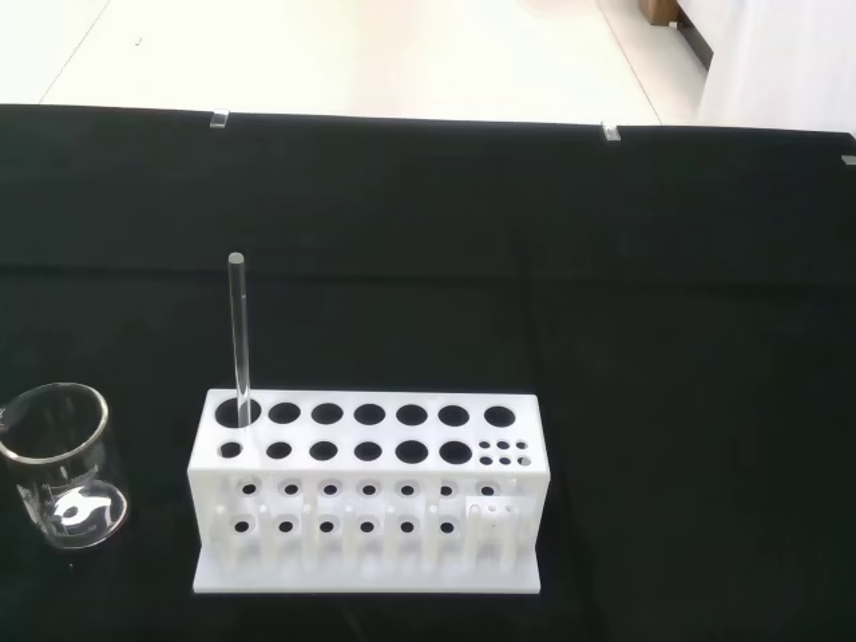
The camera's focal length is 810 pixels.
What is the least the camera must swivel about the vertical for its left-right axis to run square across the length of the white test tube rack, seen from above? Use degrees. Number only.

85

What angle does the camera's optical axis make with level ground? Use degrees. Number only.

41

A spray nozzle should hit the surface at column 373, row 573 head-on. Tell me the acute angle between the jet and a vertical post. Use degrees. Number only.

6

